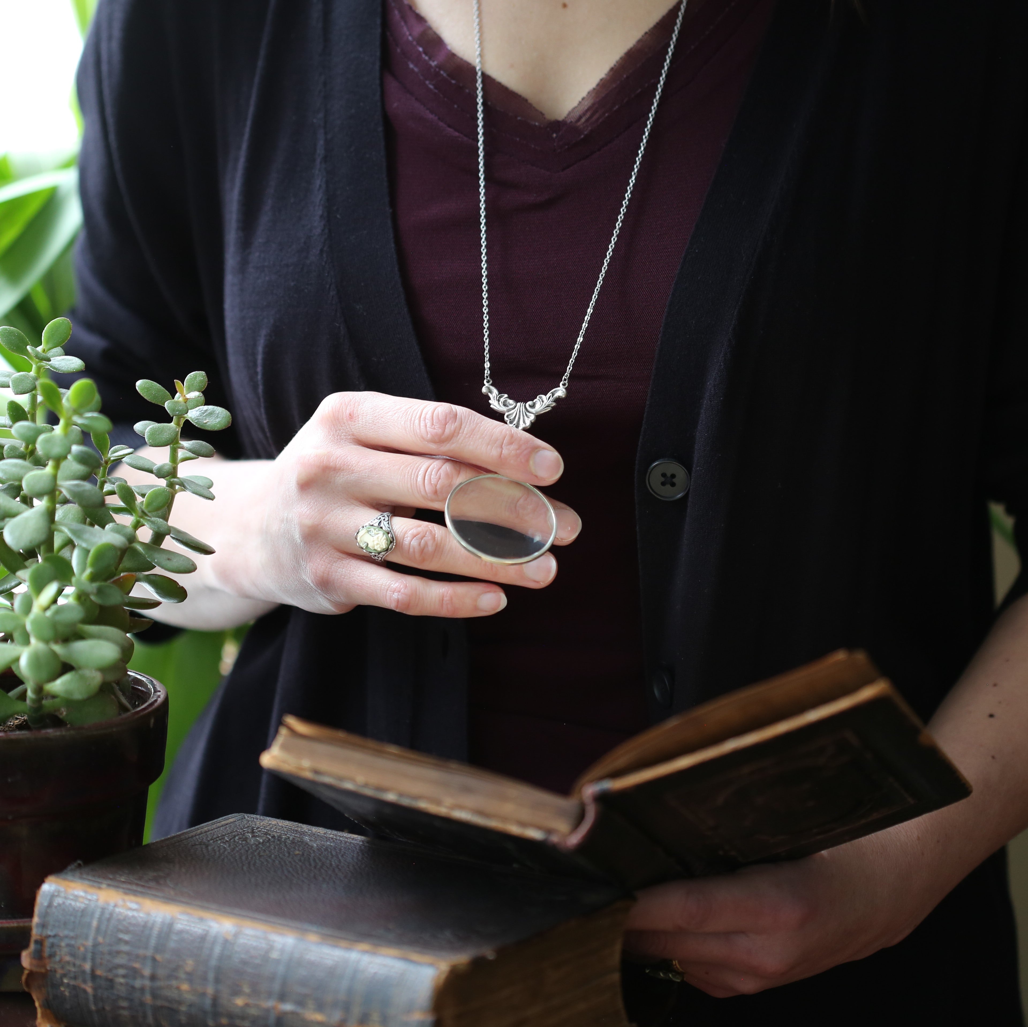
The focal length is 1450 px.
- Checking: how far is the ornate silver pendant from my camera right now (m)?
- 0.662 meters
- If I'm looking through this camera, how far away is the glass lens at (501, 519) (m)?
- 0.595 meters
- Could you work out the distance between the glass lens at (501, 519) and the ornate silver pendant at (522, 409) (m)?
- 0.084 meters
